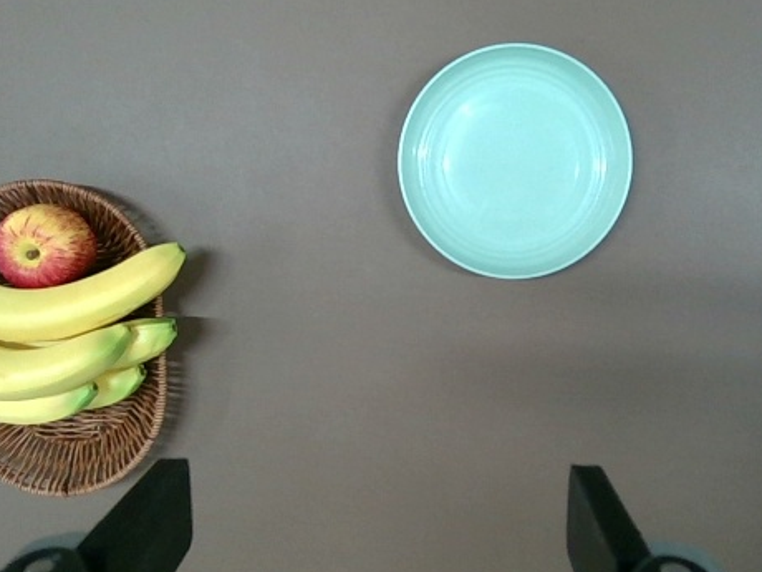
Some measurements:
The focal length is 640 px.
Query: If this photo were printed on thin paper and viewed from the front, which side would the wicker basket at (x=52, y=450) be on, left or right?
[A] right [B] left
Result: B
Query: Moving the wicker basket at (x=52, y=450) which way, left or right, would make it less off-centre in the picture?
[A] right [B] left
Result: A
